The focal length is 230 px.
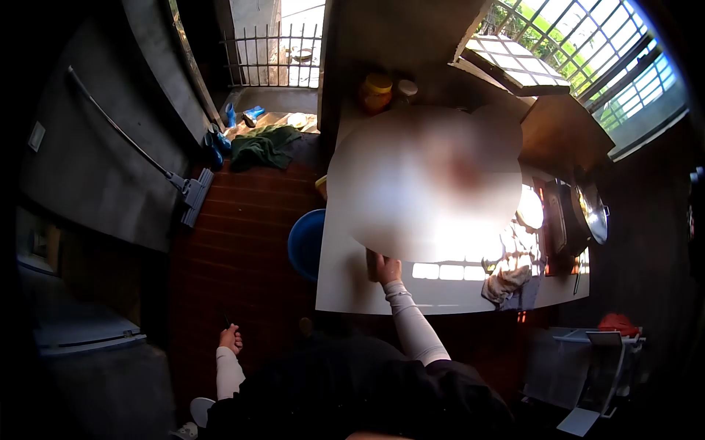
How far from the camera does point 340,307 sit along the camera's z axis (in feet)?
1.91

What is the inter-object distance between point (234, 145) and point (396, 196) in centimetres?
128.8

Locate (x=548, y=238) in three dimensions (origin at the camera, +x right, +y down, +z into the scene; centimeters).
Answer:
(88.4, 6.4, 79.9)

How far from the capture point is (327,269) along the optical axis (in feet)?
2.00

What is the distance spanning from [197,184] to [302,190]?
71.1 centimetres

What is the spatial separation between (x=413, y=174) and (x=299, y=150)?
1017 millimetres

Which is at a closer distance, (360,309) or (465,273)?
(360,309)

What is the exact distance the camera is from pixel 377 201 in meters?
0.67

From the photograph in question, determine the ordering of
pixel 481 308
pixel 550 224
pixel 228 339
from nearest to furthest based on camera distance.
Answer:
pixel 228 339
pixel 481 308
pixel 550 224

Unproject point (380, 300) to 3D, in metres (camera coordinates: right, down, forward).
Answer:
(0.046, 0.200, 0.570)

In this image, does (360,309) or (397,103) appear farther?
(397,103)

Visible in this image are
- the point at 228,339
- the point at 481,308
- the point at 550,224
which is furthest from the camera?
the point at 550,224

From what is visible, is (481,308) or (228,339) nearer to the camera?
(228,339)

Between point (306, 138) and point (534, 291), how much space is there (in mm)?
1643

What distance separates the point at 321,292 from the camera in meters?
0.60

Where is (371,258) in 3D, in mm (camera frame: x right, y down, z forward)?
(23, 87, 585)

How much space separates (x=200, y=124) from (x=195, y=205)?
0.57m

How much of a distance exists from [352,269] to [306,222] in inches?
15.92

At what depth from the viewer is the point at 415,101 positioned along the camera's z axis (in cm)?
72.5

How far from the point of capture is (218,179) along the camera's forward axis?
1268 mm

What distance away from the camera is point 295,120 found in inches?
63.30

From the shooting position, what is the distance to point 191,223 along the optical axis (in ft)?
3.76

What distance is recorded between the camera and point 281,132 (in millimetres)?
1438
